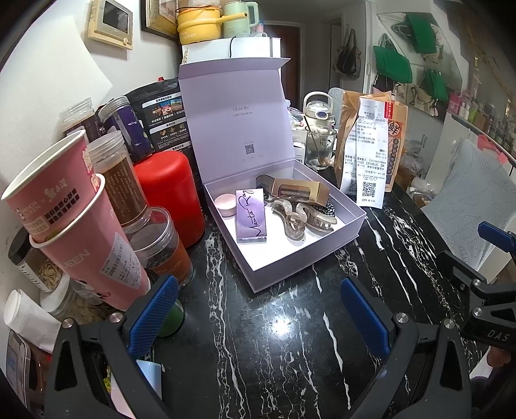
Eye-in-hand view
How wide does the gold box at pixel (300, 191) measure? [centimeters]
I'd say 4.0 centimeters.

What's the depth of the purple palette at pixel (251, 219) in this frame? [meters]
About 0.338 meters.

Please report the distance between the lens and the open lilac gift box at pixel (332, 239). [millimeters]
It's 288 millimeters away.

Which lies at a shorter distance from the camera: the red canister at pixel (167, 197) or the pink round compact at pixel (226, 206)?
The red canister, I think.

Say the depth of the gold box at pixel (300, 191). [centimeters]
Depth: 34.3 centimeters.

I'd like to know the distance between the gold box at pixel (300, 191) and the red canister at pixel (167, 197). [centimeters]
Somewhere around 22.0 centimeters.

